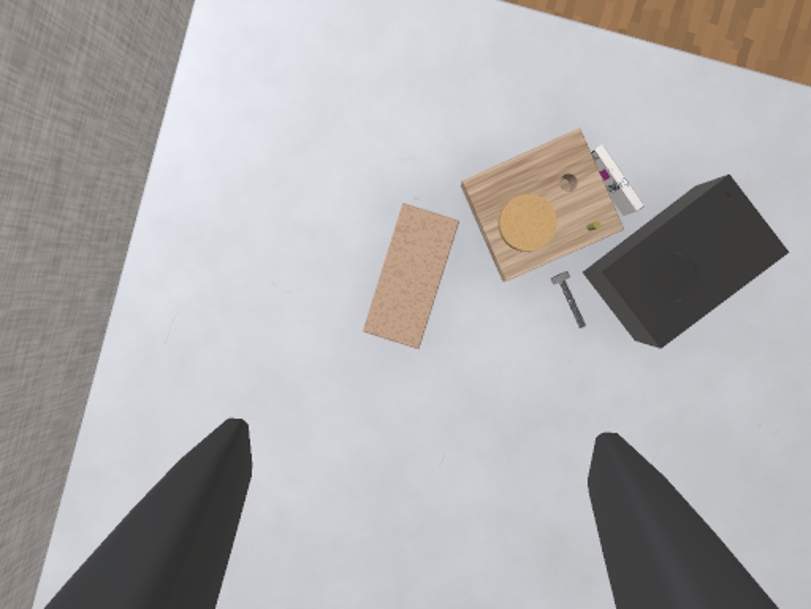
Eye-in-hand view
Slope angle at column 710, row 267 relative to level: 0°
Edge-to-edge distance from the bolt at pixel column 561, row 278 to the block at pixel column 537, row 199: 1.3 centimetres
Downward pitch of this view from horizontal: 87°
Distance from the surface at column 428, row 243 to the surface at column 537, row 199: 8.4 centimetres
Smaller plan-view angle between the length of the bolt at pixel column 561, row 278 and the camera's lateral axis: 65°
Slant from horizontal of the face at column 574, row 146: 0°
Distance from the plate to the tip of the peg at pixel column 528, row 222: 1.3 centimetres
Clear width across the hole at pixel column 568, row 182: 1.3 centimetres
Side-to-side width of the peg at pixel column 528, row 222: 4.0 centimetres
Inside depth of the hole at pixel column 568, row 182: 2.5 centimetres
